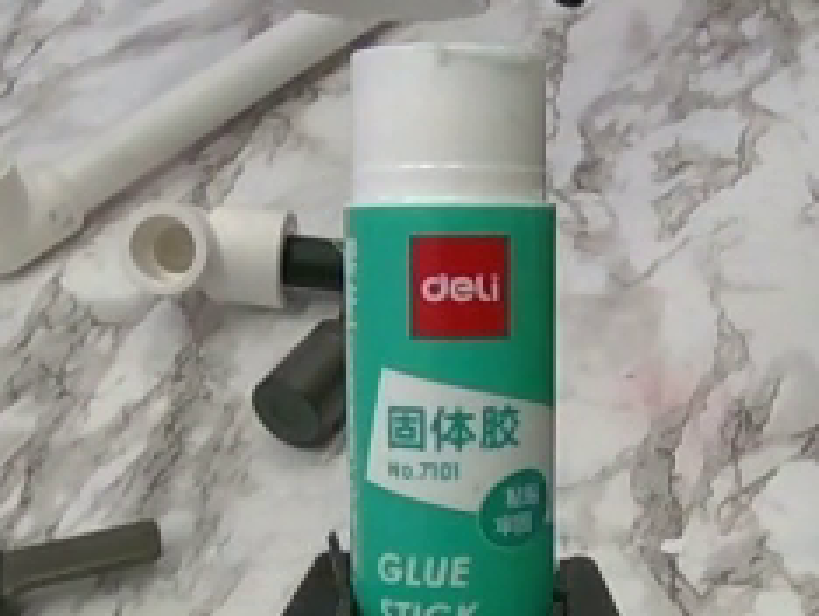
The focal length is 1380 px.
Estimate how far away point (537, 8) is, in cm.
70.1
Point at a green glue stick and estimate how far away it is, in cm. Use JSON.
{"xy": [453, 225], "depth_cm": 11.9}
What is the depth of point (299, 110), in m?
0.647
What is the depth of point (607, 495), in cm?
44.8
